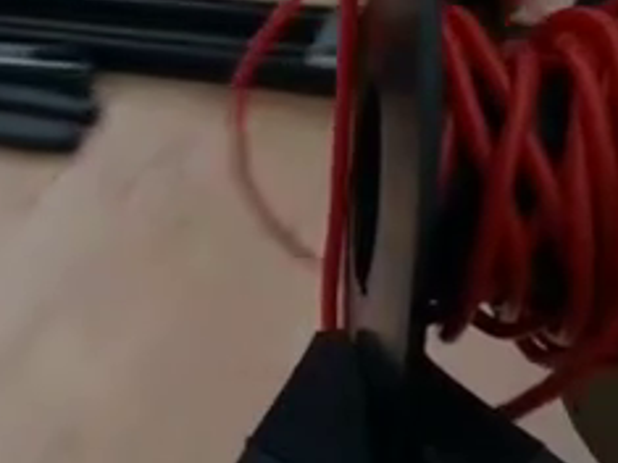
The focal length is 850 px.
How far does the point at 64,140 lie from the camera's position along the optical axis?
45.4cm

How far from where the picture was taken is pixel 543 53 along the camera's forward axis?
9.5 cm

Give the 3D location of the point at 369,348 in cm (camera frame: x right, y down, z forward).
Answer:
(0.7, 1.3, 9.7)

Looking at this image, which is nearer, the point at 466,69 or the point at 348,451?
the point at 348,451

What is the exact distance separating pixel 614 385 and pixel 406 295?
36 millimetres

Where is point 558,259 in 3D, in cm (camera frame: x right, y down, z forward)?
(2.6, 0.3, 9.1)

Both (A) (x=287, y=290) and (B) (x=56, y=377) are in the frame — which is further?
(A) (x=287, y=290)

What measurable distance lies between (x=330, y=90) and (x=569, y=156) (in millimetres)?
405

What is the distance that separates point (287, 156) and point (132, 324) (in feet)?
0.444

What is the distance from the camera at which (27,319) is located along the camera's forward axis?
1.203 feet

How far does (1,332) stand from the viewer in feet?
1.186

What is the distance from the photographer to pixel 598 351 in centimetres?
9.2

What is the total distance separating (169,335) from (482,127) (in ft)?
0.932

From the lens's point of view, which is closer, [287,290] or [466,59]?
[466,59]

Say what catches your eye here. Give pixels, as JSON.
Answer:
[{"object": "red-orange cord", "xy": [571, 177]}]

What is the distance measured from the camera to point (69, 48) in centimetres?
50.9

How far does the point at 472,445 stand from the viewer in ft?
0.248

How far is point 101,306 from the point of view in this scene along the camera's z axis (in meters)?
0.373
